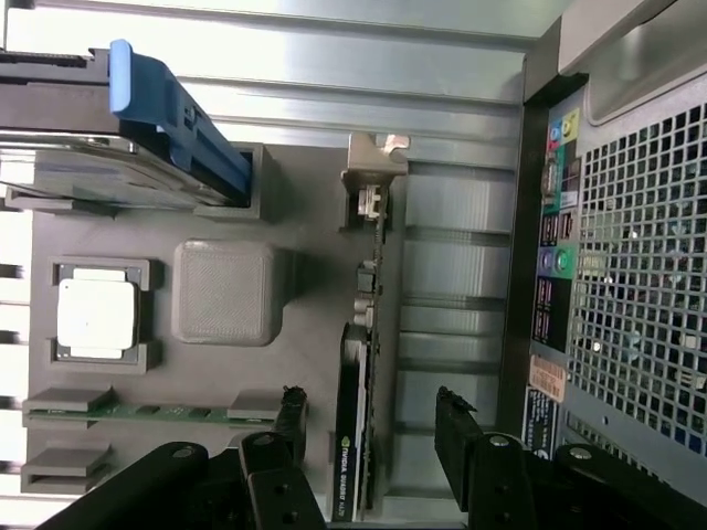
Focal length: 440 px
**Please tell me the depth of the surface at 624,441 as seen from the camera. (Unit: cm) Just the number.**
17

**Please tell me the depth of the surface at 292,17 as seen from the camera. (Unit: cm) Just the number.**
26

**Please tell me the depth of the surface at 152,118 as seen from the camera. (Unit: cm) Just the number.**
10

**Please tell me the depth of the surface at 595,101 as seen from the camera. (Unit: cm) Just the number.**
20

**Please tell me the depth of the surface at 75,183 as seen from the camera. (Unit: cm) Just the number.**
17

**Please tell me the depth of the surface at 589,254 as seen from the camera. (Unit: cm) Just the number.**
20

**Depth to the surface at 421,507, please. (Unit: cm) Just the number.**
27

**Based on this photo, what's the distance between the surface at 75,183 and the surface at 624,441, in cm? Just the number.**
24

